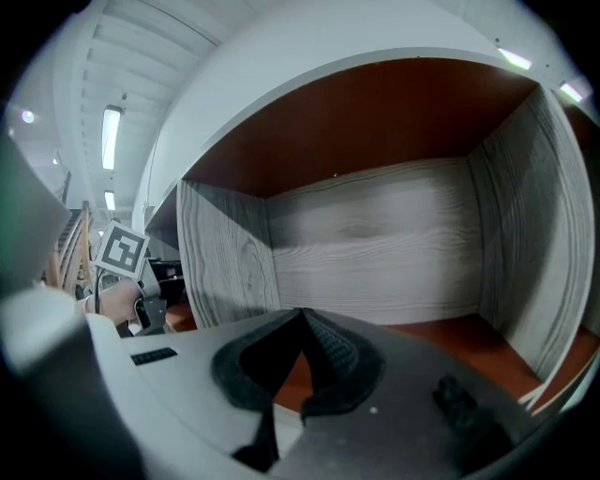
**Question:** Pick the farther one: the surface at 338,162 or the surface at 258,208.
**Answer:** the surface at 258,208

**Question:** Find the depth of the surface at 357,179.
**Answer:** 6 inches

**Question:** which is deeper the surface at 315,130 or the surface at 173,232
**Answer:** the surface at 173,232

**Question:** The surface at 202,321 or the surface at 373,271, which one's closer?
**Answer:** the surface at 202,321

**Question:** how far away is the surface at 258,208 from the surface at 202,321
**Answer:** 6 inches

